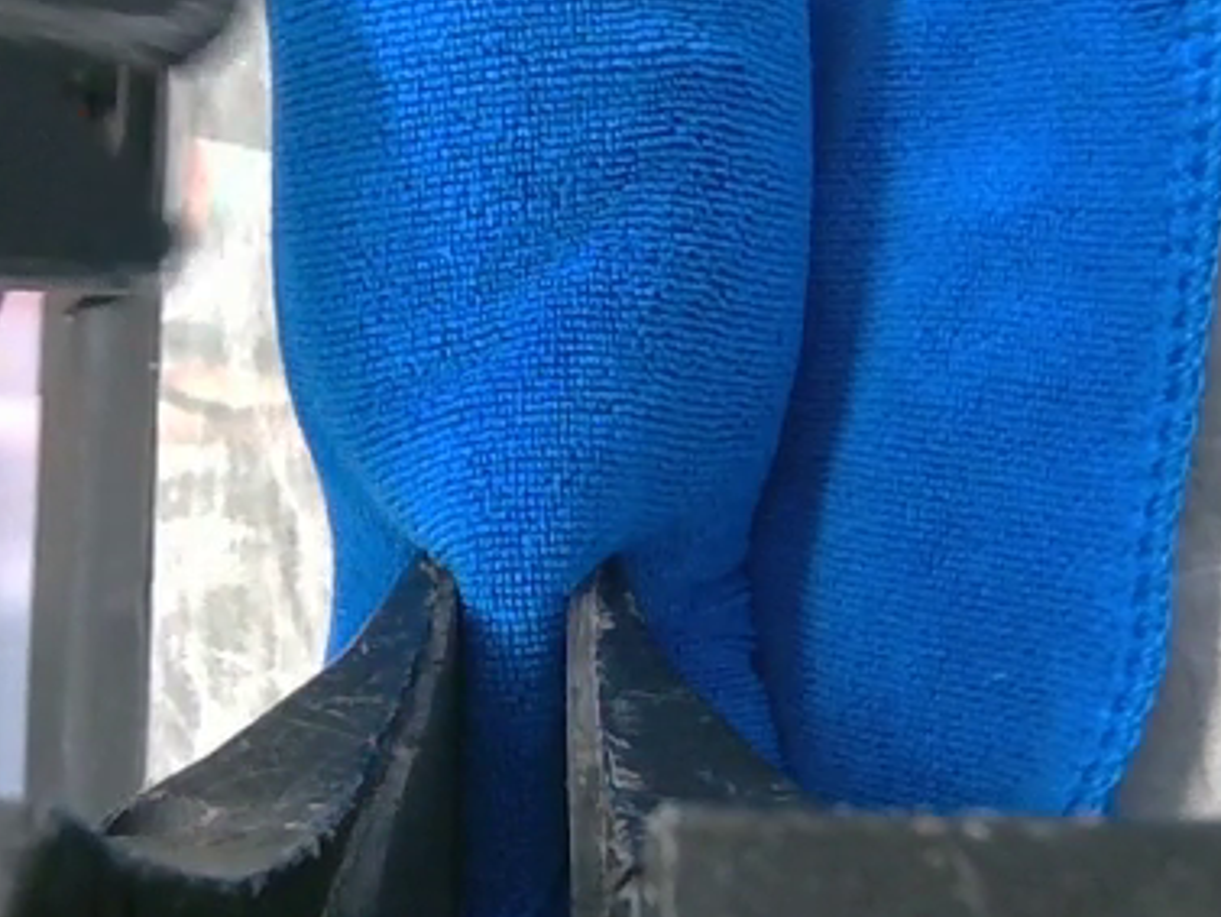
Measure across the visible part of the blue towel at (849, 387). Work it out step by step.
True span: about 9.0 cm
Endpoints: (302, 421), (1194, 367)
Apparent span = sqrt((1194 - 302)^2 + (421 - 367)^2) = 894 px
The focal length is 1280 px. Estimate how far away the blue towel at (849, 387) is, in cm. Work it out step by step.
Distance from the camera = focal length * true span / apparent span = 1280 * 9.0 / 894 = 12.9 cm
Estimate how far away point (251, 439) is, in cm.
32.1
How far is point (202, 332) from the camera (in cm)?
35.9
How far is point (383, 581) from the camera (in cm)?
13.9
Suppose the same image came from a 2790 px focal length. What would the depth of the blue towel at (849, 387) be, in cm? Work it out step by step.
Distance from the camera = focal length * true span / apparent span = 2790 * 9.0 / 894 = 28.1 cm
